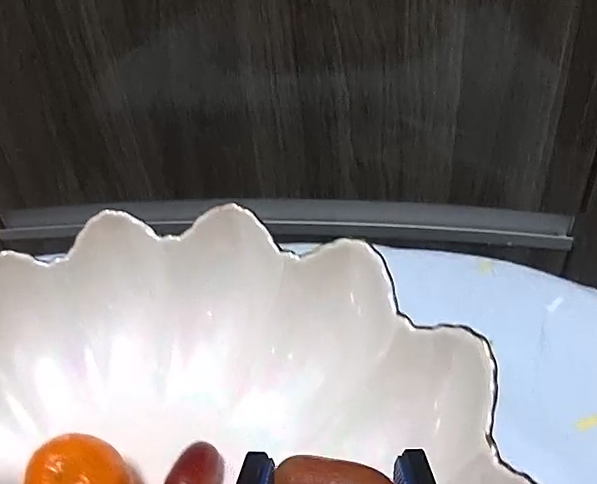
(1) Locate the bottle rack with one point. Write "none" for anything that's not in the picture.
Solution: none
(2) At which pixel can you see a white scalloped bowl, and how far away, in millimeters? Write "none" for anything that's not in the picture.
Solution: (176, 300), 228mm
